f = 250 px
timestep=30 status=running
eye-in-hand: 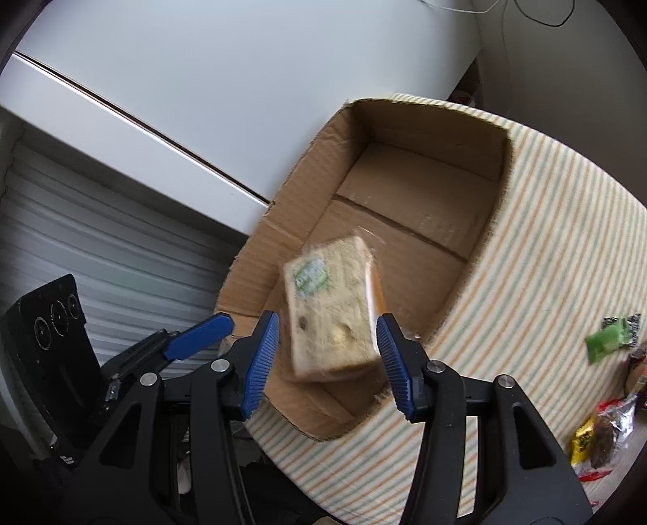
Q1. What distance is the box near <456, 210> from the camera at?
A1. 0.191m

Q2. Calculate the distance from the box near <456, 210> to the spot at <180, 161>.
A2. 0.240m

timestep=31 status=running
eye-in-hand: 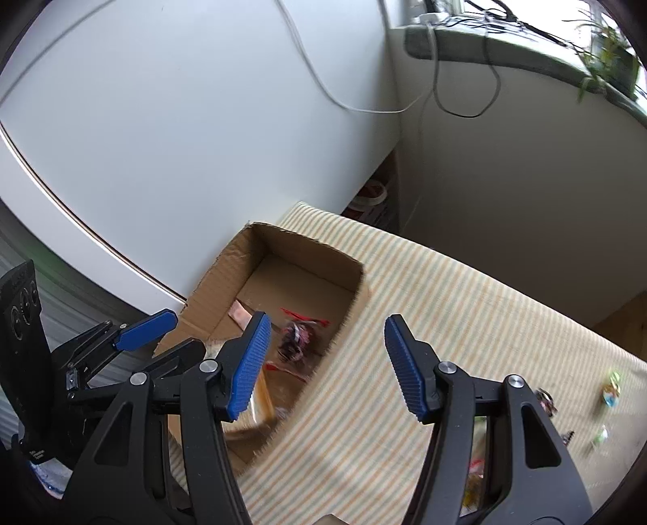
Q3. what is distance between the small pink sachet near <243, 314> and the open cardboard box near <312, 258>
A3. 0.113m

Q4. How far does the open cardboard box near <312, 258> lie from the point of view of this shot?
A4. 0.278m

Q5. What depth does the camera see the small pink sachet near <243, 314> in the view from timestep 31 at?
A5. 0.292m

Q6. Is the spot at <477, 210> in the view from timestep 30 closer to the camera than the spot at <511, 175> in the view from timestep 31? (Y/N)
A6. Y

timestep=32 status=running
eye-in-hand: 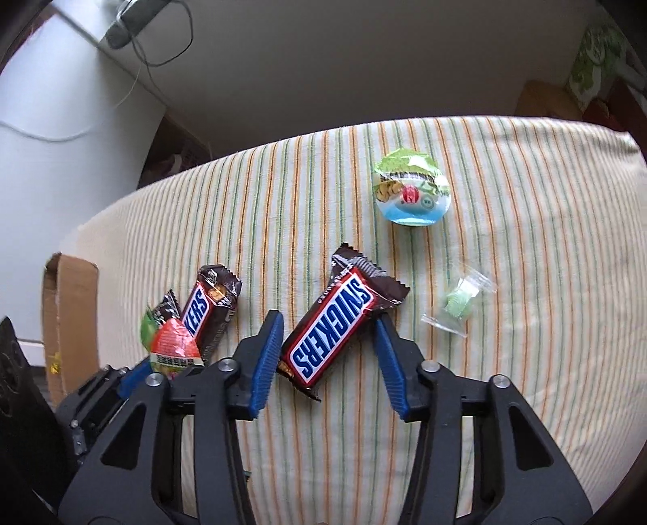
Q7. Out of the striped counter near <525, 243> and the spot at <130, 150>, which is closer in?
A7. the striped counter near <525, 243>

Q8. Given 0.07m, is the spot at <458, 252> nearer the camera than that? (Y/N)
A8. N

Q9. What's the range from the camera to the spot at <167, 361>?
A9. 0.118m

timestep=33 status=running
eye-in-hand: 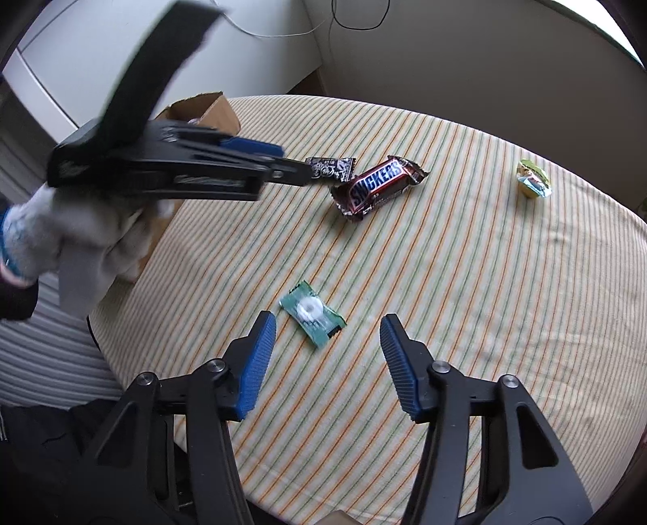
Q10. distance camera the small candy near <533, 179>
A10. 0.154m

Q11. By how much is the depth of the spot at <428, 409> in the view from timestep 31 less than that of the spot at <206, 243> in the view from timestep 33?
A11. 0.165m

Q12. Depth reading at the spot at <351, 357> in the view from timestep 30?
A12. 0.162m

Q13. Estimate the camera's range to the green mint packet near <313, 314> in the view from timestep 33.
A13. 0.170m

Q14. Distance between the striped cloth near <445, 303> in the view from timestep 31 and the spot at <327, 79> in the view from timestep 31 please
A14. 0.365m

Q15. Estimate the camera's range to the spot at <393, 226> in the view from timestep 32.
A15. 0.129m

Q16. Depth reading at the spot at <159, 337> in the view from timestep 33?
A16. 0.193m

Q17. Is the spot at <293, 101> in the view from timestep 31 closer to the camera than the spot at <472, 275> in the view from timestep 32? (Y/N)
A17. N

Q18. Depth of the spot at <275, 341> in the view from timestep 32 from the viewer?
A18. 0.102m

